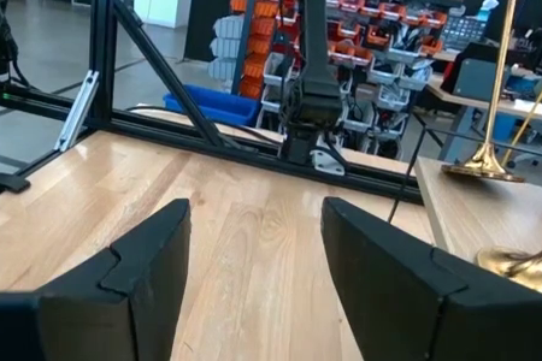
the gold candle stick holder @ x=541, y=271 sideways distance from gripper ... 7.0 in to the right.
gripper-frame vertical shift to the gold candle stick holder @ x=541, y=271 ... 3.6 in down.
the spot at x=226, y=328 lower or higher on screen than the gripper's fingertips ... Lower.
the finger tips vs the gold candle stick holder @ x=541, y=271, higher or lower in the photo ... Higher.
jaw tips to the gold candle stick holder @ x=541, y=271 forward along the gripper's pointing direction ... 3.5 in.
